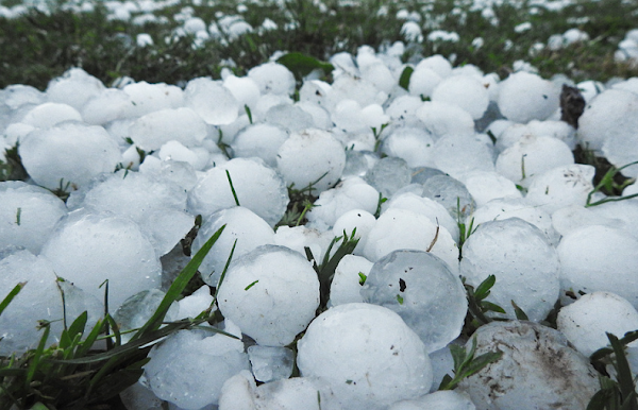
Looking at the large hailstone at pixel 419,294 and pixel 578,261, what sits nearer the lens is the large hailstone at pixel 419,294.
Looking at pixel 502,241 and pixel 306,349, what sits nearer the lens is pixel 306,349.
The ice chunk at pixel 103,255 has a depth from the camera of 17.4 centimeters.
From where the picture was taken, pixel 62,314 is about 16.3 centimeters away.
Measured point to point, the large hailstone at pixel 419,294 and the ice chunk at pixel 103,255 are 8.2 centimeters apart.
